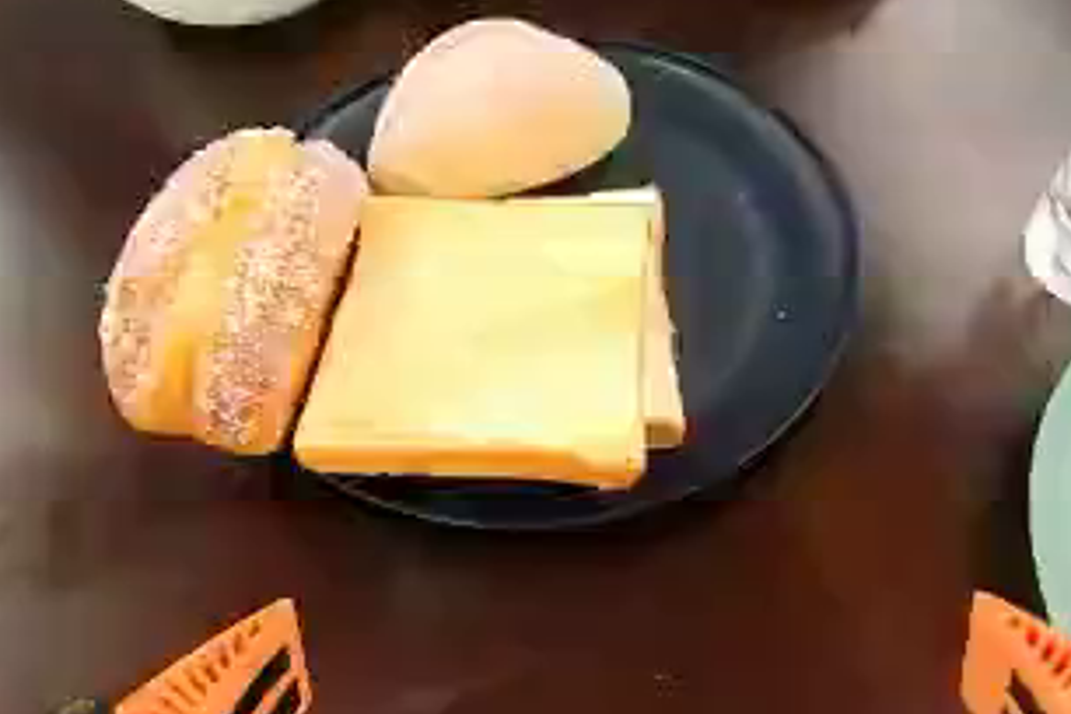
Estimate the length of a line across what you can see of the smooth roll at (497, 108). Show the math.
Physical size ≈ 10.2 cm
Edges: (383, 108), (631, 108)
Size in pixels = 631 − 383 = 248 px
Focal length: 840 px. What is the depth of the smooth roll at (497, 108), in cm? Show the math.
Distance = focal length × physical size ÷ size in pixels = 840 × 10.2 ÷ 248 = 34.5 cm
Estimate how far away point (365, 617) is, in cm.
26.9
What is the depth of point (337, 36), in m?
0.424
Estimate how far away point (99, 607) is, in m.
0.271
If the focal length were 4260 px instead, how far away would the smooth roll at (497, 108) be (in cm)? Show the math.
Distance = focal length × physical size ÷ size in pixels = 4260 × 10.2 ÷ 248 = 175.2 cm
